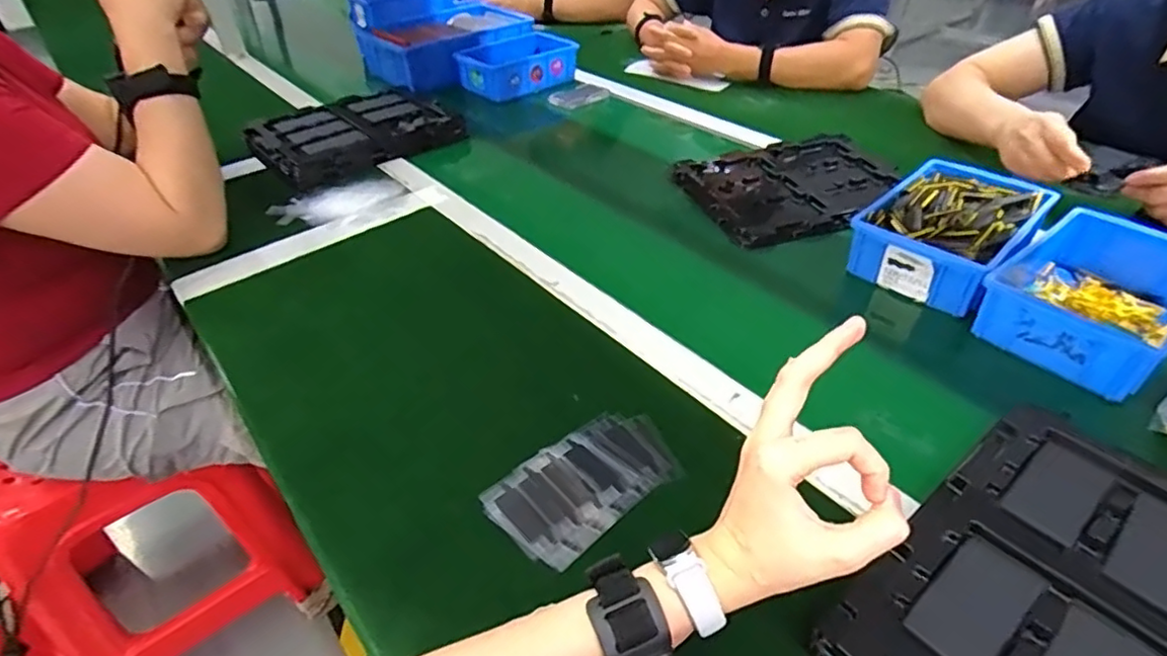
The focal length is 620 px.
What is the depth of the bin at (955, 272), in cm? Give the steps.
Opposite edges: (847, 270), (1059, 194)
True size ~ 24.6 cm
Apparent size = sqrt((1059 - 847)**2 + (270 - 194)**2) = 225 px
Depth = focal length * true size / apparent size = 620 * 24.6 / 225 = 67.8 cm
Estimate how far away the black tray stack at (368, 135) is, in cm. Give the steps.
Opposite edges: (262, 163), (445, 109)
True size ~ 31.0 cm
Apparent size = sqrt((445 - 262)**2 + (163 - 109)**2) = 191 px
Depth = focal length * true size / apparent size = 620 * 31.0 / 191 = 100.6 cm
